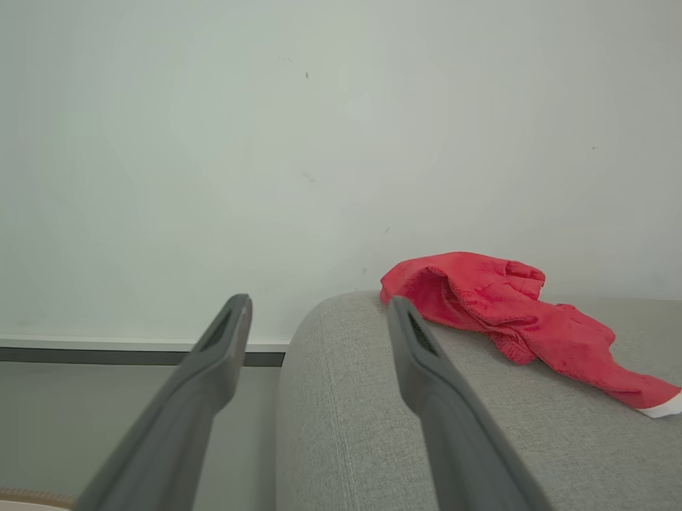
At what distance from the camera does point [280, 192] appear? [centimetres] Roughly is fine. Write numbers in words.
Sixty-three centimetres.
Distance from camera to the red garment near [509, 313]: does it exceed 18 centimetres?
Yes.
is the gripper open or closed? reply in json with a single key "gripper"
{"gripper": "open"}
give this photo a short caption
A robot gripper reaches toward a crumpled red cloth lying on a grey padded surface by a pale wall.
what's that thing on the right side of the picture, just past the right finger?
it's a crumpled piece of red fabric, likely a garment, with a bit of white at one end.
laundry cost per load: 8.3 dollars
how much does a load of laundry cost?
a load of laundry costs 8.3 dollars.
